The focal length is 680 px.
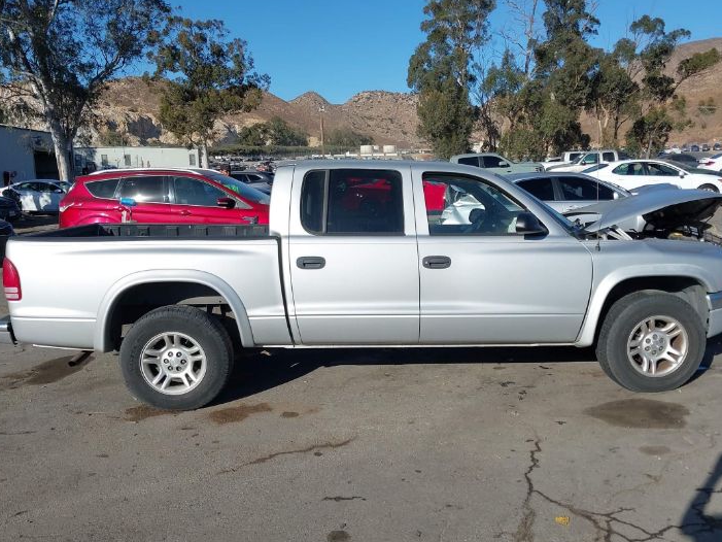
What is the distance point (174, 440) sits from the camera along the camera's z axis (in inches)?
192

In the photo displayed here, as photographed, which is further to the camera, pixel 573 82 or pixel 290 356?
pixel 573 82

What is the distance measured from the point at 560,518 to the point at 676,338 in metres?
2.41

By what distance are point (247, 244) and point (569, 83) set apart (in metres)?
42.0

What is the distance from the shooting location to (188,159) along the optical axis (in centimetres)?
4129

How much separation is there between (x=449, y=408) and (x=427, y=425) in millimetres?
366

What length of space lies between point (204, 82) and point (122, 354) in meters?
31.1

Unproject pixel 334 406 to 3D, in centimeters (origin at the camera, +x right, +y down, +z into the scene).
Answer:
(-21, 108, 543)

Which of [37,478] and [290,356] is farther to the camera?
[290,356]

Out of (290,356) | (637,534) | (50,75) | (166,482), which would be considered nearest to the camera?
(637,534)

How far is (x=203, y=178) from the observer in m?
12.0

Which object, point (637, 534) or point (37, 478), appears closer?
point (637, 534)

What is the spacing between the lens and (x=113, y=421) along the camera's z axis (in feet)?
17.2

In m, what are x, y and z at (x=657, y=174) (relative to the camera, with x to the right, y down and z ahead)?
(10.68, -3.46, 24.47)

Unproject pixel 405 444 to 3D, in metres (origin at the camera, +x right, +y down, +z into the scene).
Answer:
(0.31, 1.20, 4.69)

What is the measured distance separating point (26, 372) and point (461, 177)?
4528mm

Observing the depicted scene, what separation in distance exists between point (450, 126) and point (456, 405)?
4133cm

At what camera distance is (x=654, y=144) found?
46.7 meters

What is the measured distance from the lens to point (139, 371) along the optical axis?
526 cm

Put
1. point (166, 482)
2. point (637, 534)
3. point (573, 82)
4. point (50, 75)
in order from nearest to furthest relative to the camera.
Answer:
1. point (637, 534)
2. point (166, 482)
3. point (50, 75)
4. point (573, 82)

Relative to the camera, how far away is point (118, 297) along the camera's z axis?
17.1 ft

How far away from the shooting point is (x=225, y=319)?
566 cm

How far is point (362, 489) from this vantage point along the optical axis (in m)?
4.08
